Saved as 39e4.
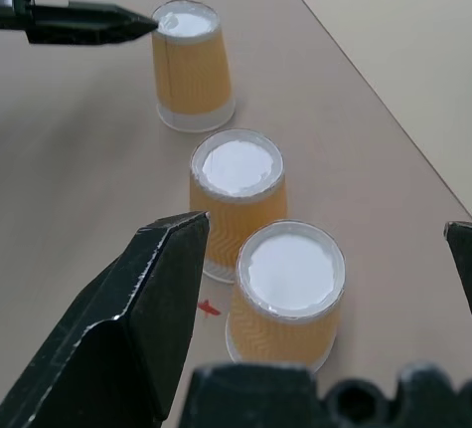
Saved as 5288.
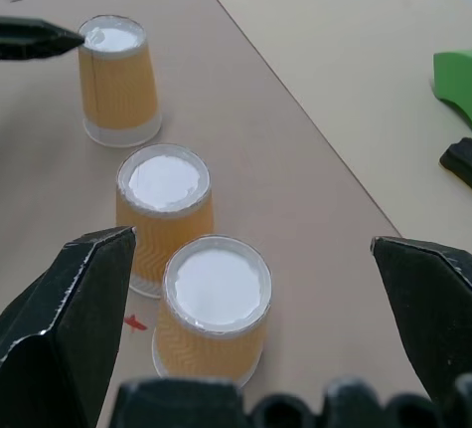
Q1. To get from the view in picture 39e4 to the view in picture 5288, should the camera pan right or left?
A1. Right

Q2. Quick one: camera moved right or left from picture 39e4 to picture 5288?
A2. Right

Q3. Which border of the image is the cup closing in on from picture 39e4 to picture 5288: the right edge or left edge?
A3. Left edge

